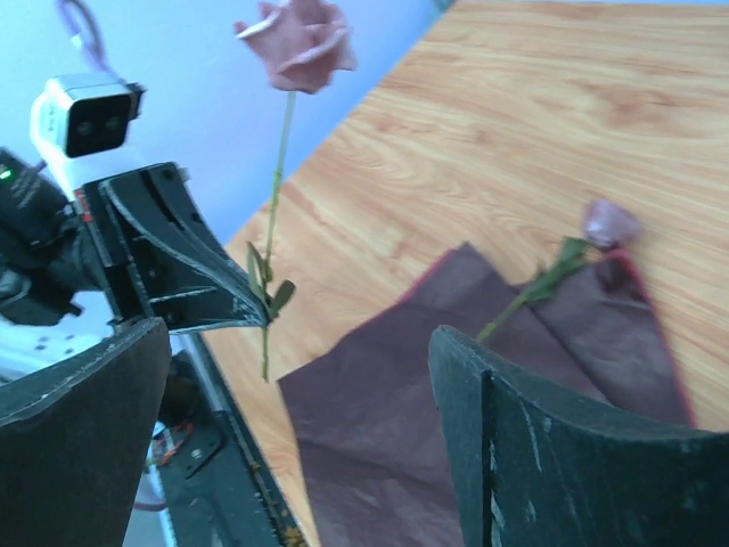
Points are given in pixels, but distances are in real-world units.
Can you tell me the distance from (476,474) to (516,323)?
37.1cm

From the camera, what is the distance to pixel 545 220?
52.4cm

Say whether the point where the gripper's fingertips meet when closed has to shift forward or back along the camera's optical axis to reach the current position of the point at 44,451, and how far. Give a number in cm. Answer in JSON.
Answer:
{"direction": "back", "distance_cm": 7.1}

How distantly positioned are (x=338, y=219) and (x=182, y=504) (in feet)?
1.376

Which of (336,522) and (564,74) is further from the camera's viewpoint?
(564,74)

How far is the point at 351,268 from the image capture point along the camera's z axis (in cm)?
63.7

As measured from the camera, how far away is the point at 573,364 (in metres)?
0.398

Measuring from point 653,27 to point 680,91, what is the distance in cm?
12.0

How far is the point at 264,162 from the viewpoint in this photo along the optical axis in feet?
2.844

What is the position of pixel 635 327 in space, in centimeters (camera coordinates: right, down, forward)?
(21.7, 4.4, 41.5)

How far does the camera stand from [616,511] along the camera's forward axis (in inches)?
2.35

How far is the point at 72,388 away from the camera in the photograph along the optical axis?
0.283 feet

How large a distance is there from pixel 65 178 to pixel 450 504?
371mm

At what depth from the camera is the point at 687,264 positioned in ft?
1.412

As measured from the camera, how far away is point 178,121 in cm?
75.9

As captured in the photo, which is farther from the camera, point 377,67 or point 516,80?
point 377,67

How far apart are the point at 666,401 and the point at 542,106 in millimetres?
380

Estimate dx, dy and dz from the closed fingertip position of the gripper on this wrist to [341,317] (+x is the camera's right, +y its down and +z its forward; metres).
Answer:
(-0.010, 0.036, 0.451)

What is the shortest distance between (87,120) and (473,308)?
37.6 cm

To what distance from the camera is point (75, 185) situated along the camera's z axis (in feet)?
0.879

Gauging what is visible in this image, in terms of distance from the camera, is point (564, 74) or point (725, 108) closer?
point (725, 108)

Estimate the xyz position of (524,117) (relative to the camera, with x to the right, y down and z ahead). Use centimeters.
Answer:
(19.6, -19.2, 62.2)

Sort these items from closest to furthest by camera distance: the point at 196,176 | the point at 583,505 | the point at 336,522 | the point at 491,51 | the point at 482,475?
1. the point at 583,505
2. the point at 482,475
3. the point at 336,522
4. the point at 491,51
5. the point at 196,176

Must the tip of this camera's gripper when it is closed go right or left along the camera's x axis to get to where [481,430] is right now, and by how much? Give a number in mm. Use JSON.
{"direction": "right", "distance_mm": 44}

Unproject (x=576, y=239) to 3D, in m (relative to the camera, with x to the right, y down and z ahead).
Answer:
(0.196, -0.031, 0.475)

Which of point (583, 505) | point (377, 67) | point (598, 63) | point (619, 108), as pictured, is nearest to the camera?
point (583, 505)

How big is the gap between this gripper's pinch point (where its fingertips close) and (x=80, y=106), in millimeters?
202
